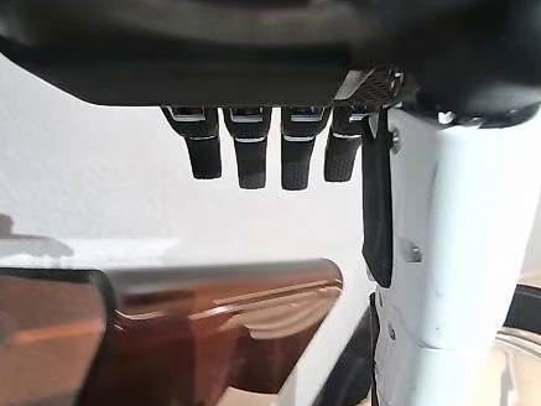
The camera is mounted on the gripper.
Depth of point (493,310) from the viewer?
Estimated at 8.3 centimeters.

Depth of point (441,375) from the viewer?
Estimated at 9.5 centimeters.

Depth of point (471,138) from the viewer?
Estimated at 6.3 centimeters.

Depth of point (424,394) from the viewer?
Estimated at 10.0 centimeters.

